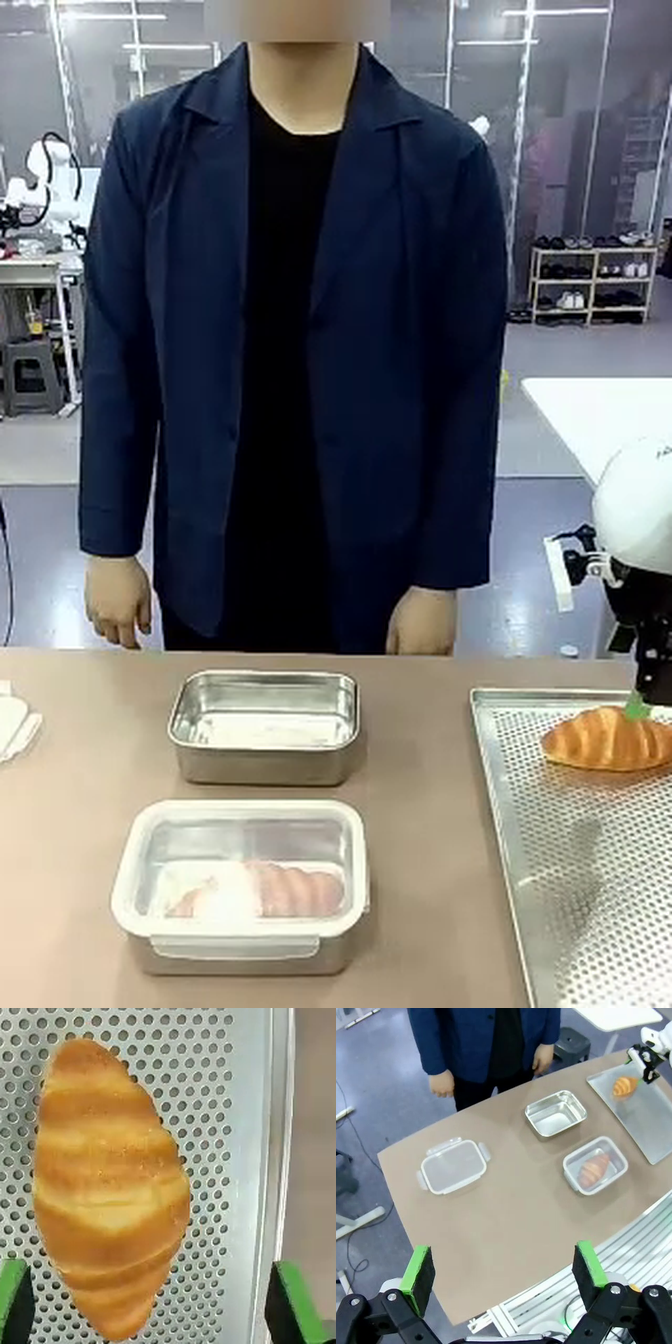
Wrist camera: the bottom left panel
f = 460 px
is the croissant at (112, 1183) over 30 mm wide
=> Yes
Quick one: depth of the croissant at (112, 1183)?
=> 176 mm
